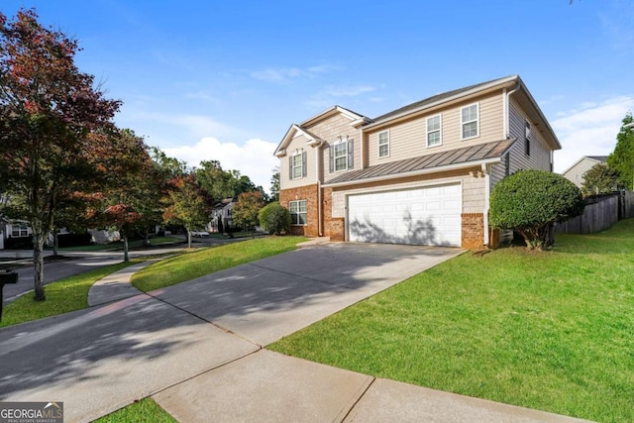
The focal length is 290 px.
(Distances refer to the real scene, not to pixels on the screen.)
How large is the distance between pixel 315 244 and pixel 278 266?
4644 millimetres

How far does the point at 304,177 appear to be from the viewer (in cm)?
1831

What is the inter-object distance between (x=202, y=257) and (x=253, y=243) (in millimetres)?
2852

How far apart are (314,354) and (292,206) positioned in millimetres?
15683

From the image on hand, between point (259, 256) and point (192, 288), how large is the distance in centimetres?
397

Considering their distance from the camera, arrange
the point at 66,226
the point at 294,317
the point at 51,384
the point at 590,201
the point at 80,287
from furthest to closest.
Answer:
the point at 590,201, the point at 66,226, the point at 80,287, the point at 294,317, the point at 51,384

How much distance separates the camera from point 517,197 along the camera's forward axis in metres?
8.23

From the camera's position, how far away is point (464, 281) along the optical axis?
632 centimetres

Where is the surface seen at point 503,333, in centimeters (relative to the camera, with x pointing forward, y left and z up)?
(401, -262, -171)

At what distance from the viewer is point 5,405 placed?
302 centimetres

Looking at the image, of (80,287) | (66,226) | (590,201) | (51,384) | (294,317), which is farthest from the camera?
(590,201)

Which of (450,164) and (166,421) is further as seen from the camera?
(450,164)

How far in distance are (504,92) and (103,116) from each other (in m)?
13.7

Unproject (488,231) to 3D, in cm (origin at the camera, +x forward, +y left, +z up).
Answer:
(934, -562, -65)

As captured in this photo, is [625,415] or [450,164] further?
[450,164]

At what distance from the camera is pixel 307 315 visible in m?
5.05

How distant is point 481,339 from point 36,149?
37.4 ft

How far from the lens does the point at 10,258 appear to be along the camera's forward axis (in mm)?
19750

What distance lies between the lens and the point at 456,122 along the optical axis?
39.0 ft

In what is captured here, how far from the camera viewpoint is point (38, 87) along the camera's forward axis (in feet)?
26.5

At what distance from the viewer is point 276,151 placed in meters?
20.2

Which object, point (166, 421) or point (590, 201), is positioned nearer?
point (166, 421)

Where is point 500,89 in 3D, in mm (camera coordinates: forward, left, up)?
(10500, -6752, 4477)
